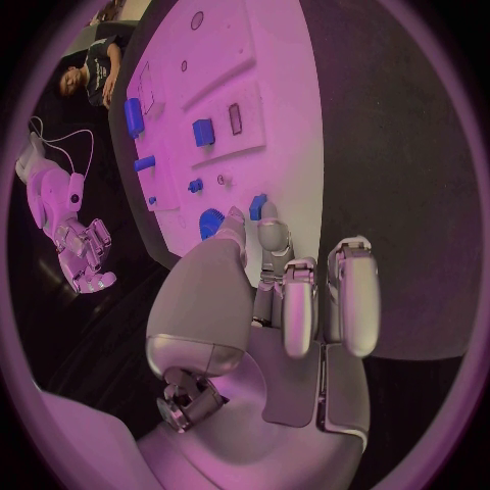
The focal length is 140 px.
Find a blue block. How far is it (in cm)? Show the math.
Position in the image: (203, 128)
Endpoints: (201, 120), (206, 144)
Apparent size = sqrt((206 - 201)^2 + (144 - 120)^2) = 25 px
Real size ≈ 2.2 cm
Distance from the camera = focal length * real size / apparent size = 140 * 2.2 / 25 = 12.3 cm
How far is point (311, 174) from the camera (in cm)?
11.0
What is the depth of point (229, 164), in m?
0.149
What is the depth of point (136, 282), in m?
0.779
